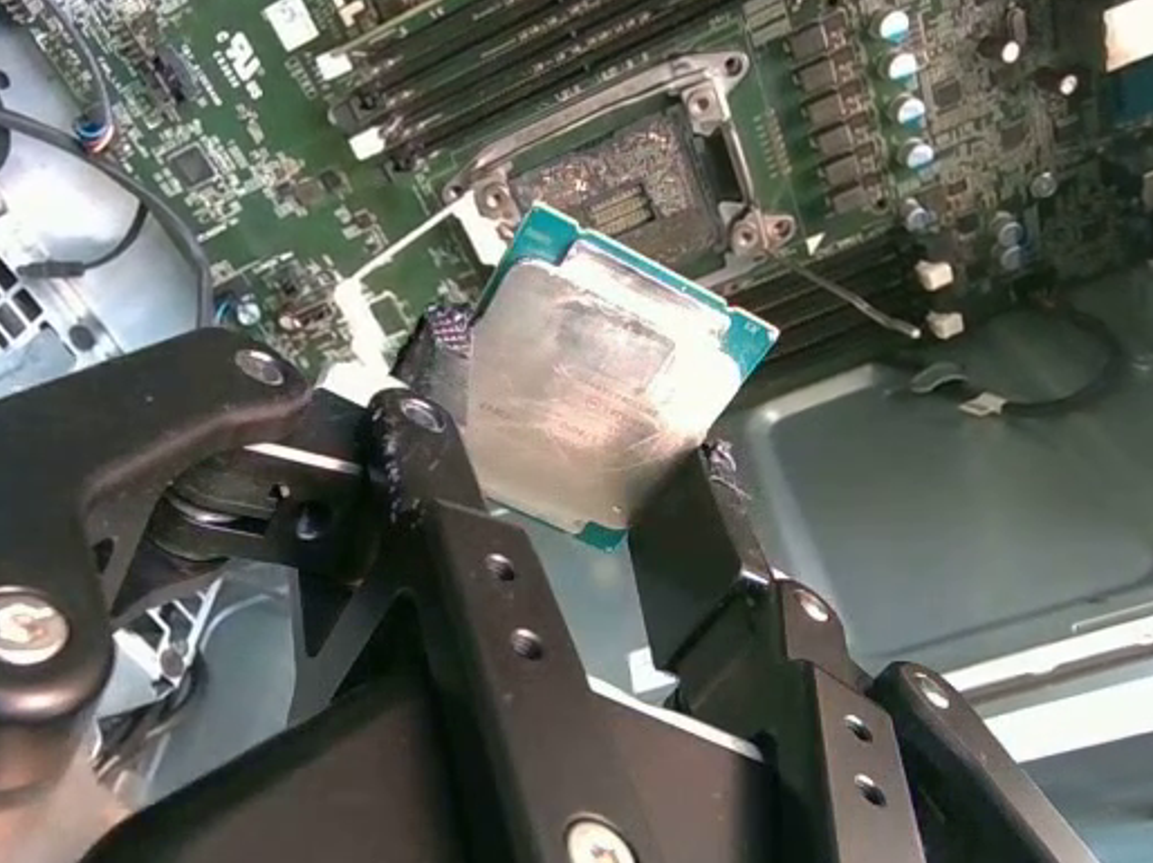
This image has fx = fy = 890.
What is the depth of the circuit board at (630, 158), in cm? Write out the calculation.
Actual span ≈ 31.7 cm
Edge pixels: (117, 158), (1102, 158)
Span in pixels = 1102 - 117 = 985 px
Distance from the camera = focal length · actual span / span in pixels = 890 · 31.7 / 985 = 28.6 cm
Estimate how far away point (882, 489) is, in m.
0.28
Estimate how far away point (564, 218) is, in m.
0.14
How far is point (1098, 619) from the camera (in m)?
0.21
